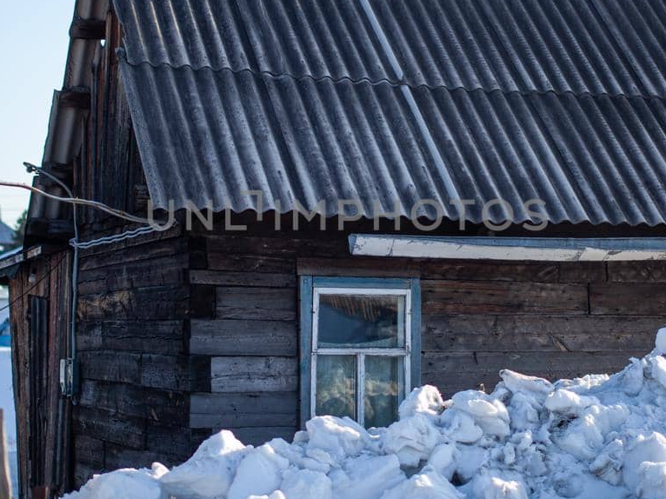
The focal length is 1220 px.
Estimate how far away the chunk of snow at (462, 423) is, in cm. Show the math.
Edges: (442, 426), (480, 426)
Actual span ≈ 21.9 cm
Span in the image = 480 - 442 = 38 px
Depth = focal length * actual span / span in the image = 1220 * 21.9 / 38 = 703.1 cm
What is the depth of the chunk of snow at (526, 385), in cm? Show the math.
Edges: (499, 378), (550, 391)
Actual span ≈ 33.1 cm
Span in the image = sqrt((550 - 499)^2 + (391 - 378)^2) = 53 px
Depth = focal length * actual span / span in the image = 1220 * 33.1 / 53 = 761.9 cm
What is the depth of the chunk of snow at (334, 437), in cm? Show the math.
Edges: (303, 435), (372, 442)
Actual span ≈ 41.5 cm
Span in the image = sqrt((372 - 303)^2 + (442 - 435)^2) = 69 px
Depth = focal length * actual span / span in the image = 1220 * 41.5 / 69 = 733.8 cm
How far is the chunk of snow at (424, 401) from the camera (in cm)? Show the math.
Edges: (399, 406), (443, 406)
Actual span ≈ 27.4 cm
Span in the image = 443 - 399 = 44 px
Depth = focal length * actual span / span in the image = 1220 * 27.4 / 44 = 759.7 cm
